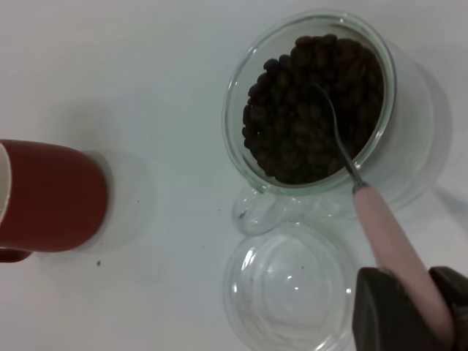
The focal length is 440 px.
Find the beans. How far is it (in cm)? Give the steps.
Position in the image: (292, 124)
Opposite edges: (271, 176), (355, 39)
Size in the image = sqrt((355 - 271)**2 + (176 - 39)**2) = 161 px
True size ~ 7.4 cm
Depth = focal length * true size / size in the image = 440 * 7.4 / 161 = 20.2 cm
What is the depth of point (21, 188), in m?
0.324
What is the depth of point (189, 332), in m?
0.321
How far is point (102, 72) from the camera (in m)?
0.422
